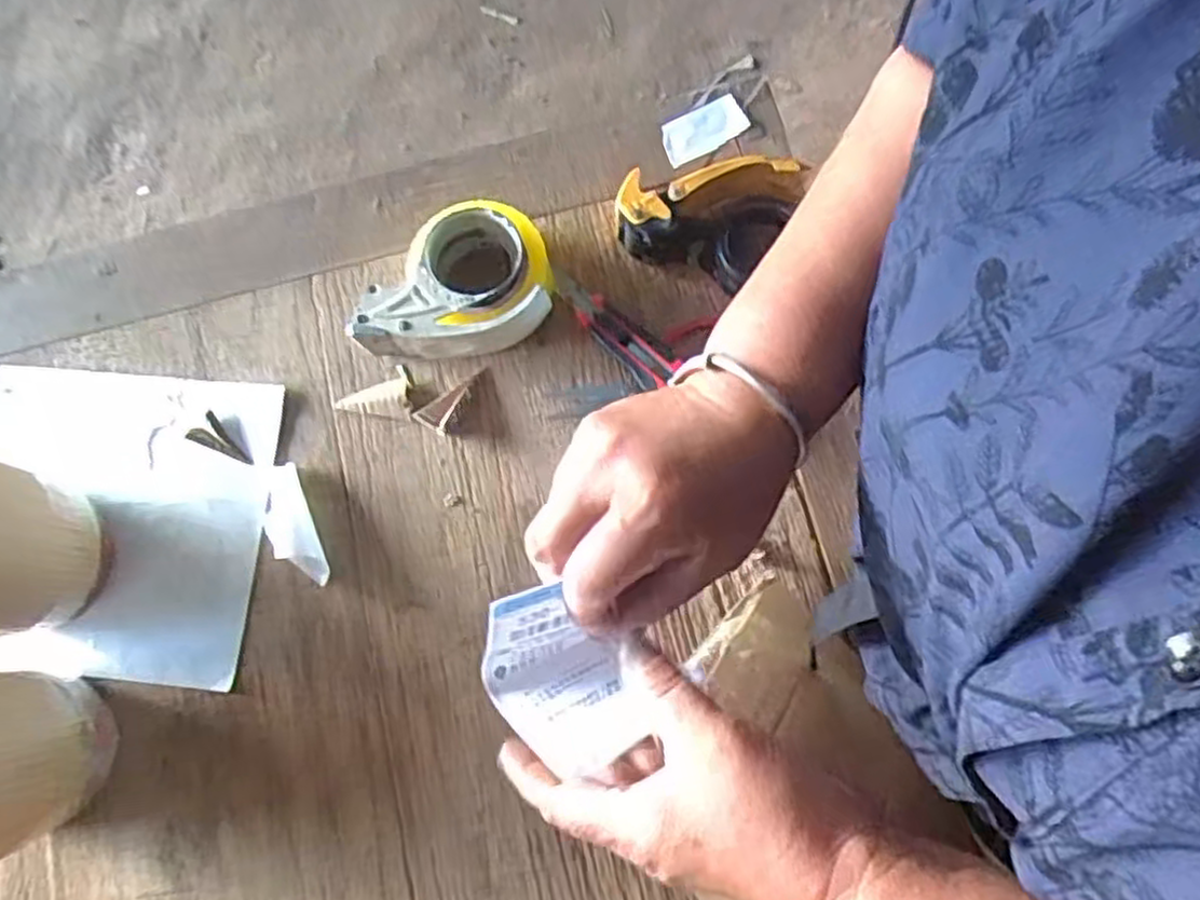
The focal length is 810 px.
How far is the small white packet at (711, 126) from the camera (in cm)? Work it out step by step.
Opposite edges: (664, 149), (744, 111)
True size ≈ 8.4 cm
Apparent size = √((744 - 664)² + (149 - 111)²) = 89 px
Distance = focal length · true size / apparent size = 810 · 8.4 / 89 = 76.4 cm
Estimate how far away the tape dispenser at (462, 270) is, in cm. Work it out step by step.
Opposite edges: (354, 307), (553, 307)
True size ≈ 16.9 cm
Apparent size = 553 - 354 = 199 px
Distance = focal length · true size / apparent size = 810 · 16.9 / 199 = 68.8 cm
